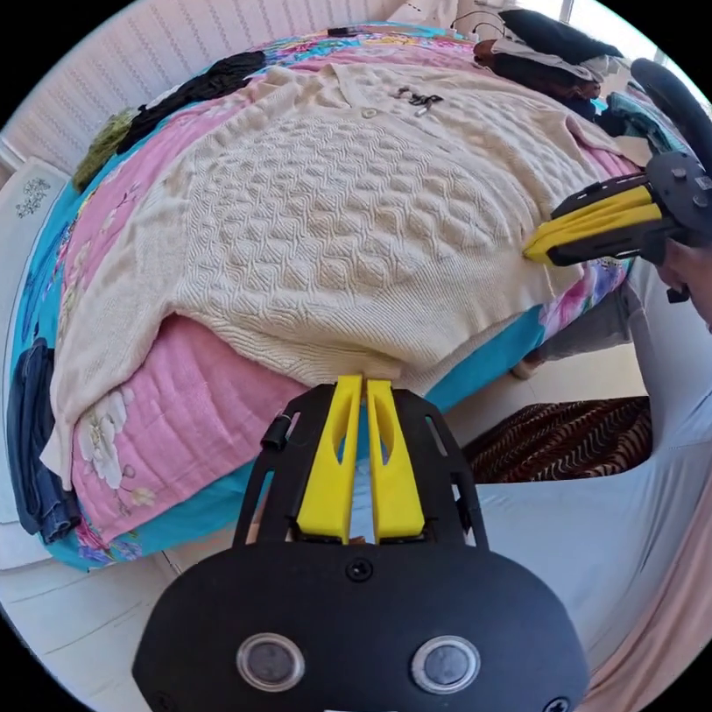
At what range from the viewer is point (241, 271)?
206 millimetres

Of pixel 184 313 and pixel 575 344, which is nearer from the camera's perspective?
pixel 184 313

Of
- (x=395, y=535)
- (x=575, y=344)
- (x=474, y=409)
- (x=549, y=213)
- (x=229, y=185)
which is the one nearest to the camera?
(x=395, y=535)

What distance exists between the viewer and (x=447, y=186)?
0.671 ft

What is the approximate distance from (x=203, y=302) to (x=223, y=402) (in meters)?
0.090

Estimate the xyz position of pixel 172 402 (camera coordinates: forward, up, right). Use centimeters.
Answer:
(20.2, -4.2, -18.0)

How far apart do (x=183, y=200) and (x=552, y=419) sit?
2.653 feet

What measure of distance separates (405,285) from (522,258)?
0.130m

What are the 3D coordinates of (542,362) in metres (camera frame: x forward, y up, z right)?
(0.709, -0.010, 0.646)

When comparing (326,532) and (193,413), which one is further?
(193,413)

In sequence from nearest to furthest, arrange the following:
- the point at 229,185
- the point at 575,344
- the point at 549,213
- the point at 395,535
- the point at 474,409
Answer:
the point at 395,535 < the point at 549,213 < the point at 229,185 < the point at 575,344 < the point at 474,409

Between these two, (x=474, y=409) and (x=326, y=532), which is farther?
(x=474, y=409)

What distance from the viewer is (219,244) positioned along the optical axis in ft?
0.710

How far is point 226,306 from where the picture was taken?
7.62 inches

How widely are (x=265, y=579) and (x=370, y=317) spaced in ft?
0.562

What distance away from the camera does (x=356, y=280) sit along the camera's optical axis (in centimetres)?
19.8

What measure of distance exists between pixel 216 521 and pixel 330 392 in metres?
0.294

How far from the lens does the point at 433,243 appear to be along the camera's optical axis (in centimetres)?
19.9

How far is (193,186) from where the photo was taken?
0.805 ft

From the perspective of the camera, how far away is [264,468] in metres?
0.073

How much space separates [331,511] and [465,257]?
0.719ft

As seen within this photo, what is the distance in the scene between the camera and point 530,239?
0.193 meters

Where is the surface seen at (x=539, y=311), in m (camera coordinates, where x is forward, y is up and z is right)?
(0.232, 0.055, 0.207)
